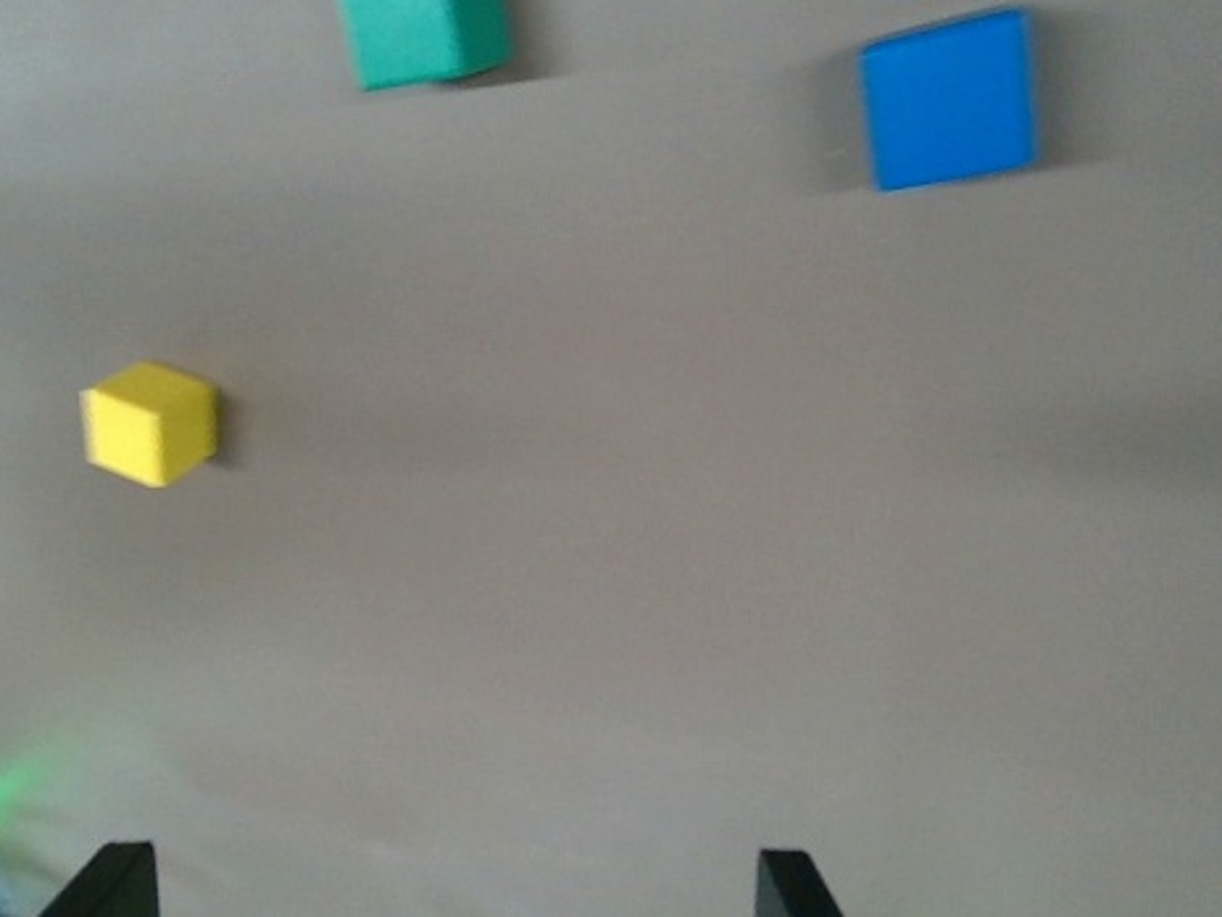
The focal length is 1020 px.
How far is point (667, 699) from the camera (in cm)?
57.1
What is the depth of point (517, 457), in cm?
53.3
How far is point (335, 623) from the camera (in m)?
0.646
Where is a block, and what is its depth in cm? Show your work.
Position in the image: (946, 88)
Edges: (941, 26), (962, 177)
Span in the image = √((962 - 941)² + (177 - 26)²) = 152 px
Physical span ≈ 4.9 cm
Distance from the camera = focal length × physical span / span in the image = 1020 × 4.9 / 152 = 32.9 cm
